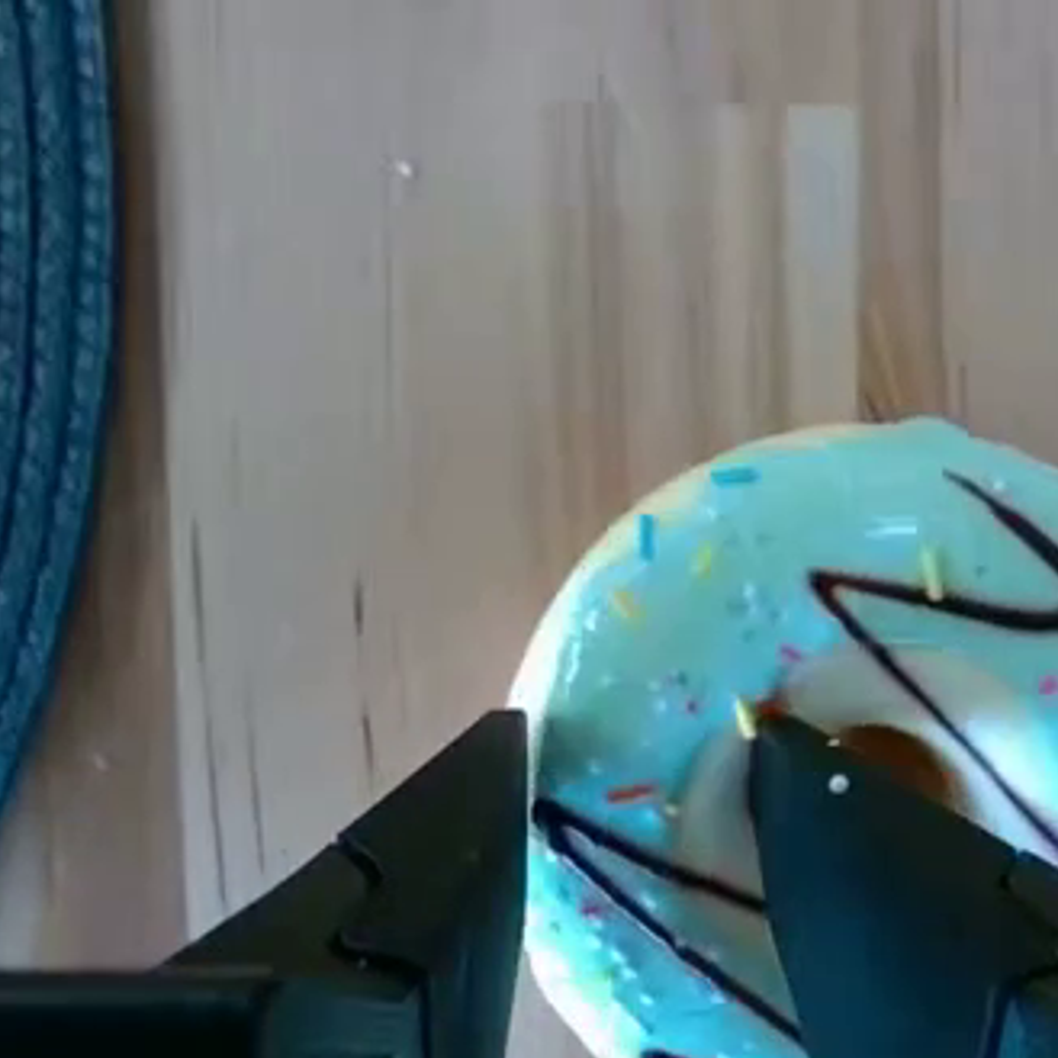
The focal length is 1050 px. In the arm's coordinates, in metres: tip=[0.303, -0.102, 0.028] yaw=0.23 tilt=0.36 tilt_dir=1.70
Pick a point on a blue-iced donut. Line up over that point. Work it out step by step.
Blue-iced donut: at (882, 580)
Going straight down, the gripper lands at: (660, 772)
Gap right in the image: about 0.020 m
Gap up in the image: about 0.020 m
Image right, in the arm's axes = (cos(yaw), sin(yaw)) = (cos(0.23), sin(0.23)) = (0.974, 0.228)
Image up, in the arm's axes = (-sin(yaw), cos(yaw)) = (-0.228, 0.974)
Move = gap right * image right + gap up * image up = 0.020 * (0.974, 0.228) + 0.020 * (-0.228, 0.974) = (0.015, 0.024) m
Target = tip + move = (0.303, -0.102) + (0.015, 0.024) = (0.318, -0.078) m
Distance to move = sqrt(0.015^2 + 0.024^2) = 0.028 m
Lined up already (within 0.02 m)? 0.028 >= 0.02, so no
